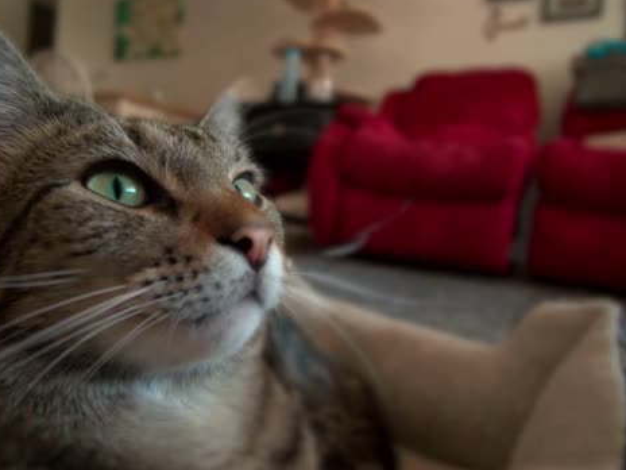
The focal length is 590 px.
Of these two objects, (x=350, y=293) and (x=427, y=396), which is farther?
(x=350, y=293)

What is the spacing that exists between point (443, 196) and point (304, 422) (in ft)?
5.93

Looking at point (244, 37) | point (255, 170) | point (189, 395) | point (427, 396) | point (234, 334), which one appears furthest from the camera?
point (244, 37)

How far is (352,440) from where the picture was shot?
858mm

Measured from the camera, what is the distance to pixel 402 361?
1025 mm

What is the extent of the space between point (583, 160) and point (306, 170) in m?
1.29

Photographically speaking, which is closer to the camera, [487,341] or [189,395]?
[189,395]

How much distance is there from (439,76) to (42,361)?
3095 millimetres

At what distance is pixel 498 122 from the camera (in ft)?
9.88

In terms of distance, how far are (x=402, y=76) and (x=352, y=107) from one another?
104 cm

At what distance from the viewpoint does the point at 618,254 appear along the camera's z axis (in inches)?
85.9

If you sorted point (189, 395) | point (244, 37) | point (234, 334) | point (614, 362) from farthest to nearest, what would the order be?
point (244, 37) → point (614, 362) → point (189, 395) → point (234, 334)

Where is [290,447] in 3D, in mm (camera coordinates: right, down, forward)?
(-26, 244, 671)

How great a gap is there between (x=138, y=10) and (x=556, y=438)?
4569 millimetres

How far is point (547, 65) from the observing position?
329cm

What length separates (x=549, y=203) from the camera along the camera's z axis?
235cm

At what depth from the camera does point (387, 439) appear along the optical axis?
36.8 inches

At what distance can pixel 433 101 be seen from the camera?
321 cm

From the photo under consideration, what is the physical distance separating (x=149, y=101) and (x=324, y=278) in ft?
9.35

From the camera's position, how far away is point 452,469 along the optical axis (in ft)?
3.10

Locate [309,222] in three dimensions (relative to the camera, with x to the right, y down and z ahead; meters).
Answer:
(-0.02, -0.06, 2.80)

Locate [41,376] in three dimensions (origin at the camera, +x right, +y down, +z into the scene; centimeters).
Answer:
(-22, 11, 46)

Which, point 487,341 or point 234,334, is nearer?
point 234,334
